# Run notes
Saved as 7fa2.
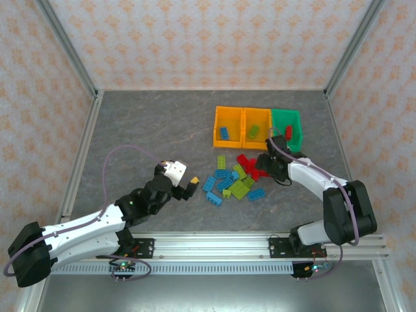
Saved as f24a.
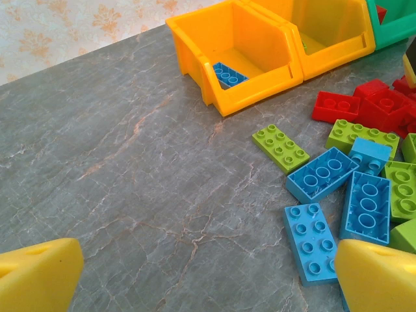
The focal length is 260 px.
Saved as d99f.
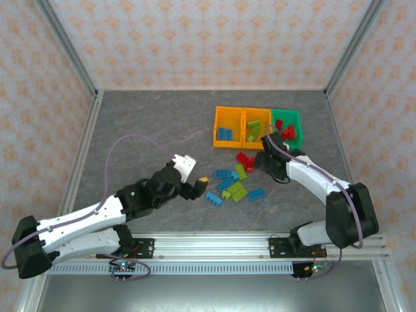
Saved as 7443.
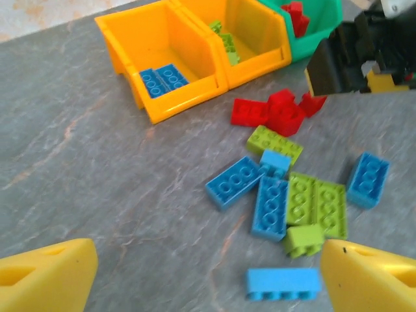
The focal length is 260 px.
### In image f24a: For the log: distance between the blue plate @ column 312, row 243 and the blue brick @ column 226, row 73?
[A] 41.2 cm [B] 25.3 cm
B

